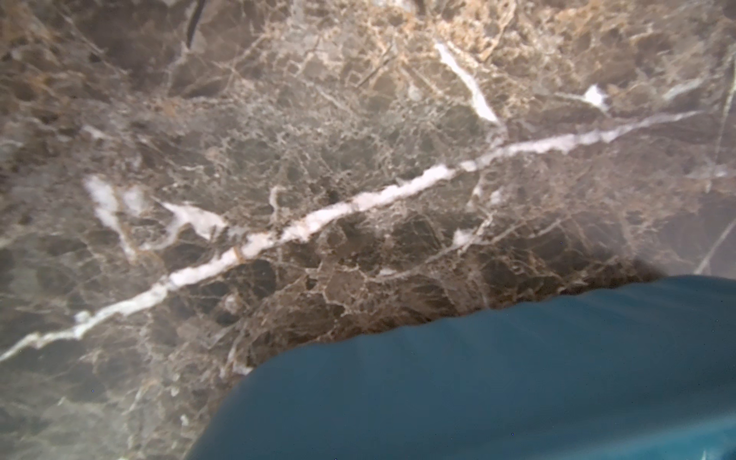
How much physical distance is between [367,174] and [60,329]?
114 mm

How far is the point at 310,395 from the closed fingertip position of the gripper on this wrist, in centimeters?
2.7

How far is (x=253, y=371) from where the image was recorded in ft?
0.265

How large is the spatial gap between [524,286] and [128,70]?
6.04 inches

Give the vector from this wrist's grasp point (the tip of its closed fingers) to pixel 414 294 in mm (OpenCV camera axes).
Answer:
(21, -27, 2)

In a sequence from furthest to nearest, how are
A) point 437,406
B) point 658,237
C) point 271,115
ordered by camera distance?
1. point 658,237
2. point 271,115
3. point 437,406

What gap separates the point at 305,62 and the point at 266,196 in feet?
0.140

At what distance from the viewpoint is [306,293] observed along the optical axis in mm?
93

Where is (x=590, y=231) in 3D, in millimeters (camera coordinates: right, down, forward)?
(93, 1, 103)

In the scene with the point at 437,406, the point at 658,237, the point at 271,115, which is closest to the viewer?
the point at 437,406

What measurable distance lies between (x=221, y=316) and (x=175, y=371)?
25 mm

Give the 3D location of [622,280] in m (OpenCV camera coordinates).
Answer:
(0.110, 0.020, 0.107)

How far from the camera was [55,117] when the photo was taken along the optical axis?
0.254 ft

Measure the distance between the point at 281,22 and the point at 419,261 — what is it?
8.7 centimetres

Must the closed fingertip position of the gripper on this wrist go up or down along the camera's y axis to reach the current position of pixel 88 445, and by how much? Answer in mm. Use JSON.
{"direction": "down", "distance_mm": 22}

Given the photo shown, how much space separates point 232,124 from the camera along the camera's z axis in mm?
83

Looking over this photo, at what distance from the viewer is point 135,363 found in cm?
9.0

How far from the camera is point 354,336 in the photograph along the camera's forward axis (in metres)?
0.097

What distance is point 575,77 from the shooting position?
9.4cm

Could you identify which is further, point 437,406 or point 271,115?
point 271,115

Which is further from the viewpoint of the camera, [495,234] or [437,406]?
[495,234]

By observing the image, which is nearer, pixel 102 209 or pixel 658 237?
pixel 102 209

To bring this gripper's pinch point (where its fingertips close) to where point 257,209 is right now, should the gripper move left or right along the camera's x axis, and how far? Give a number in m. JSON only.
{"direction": "left", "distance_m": 0.035}

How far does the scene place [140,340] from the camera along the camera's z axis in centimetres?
8.9

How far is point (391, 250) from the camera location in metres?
0.095

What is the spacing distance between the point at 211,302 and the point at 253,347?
21 millimetres

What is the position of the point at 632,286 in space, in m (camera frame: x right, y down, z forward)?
(0.107, 0.021, 0.100)
